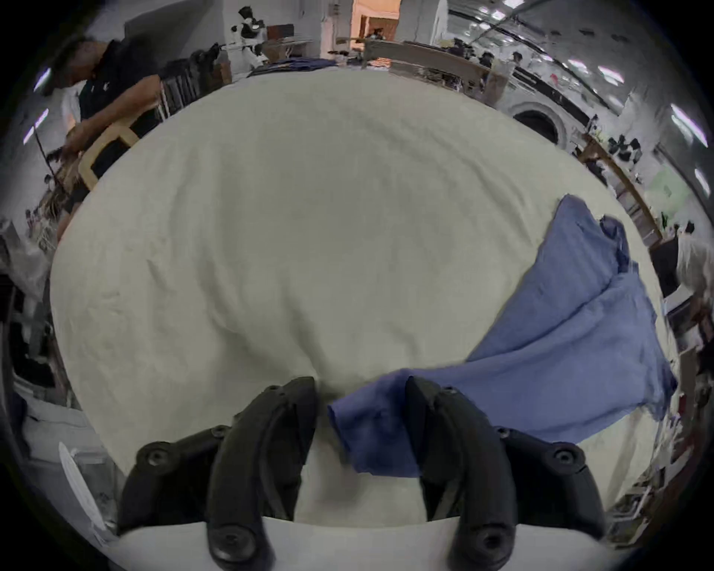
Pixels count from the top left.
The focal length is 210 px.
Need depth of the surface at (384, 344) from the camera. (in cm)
11.4 cm from the camera.

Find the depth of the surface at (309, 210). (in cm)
Its depth is about 14.4 cm.

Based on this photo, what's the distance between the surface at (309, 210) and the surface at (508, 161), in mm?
Around 306 mm.

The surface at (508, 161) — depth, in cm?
Roughly 22.9 cm.

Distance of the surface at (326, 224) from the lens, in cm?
Looks like 13.9 cm.

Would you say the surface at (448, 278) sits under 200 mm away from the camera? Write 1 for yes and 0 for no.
1

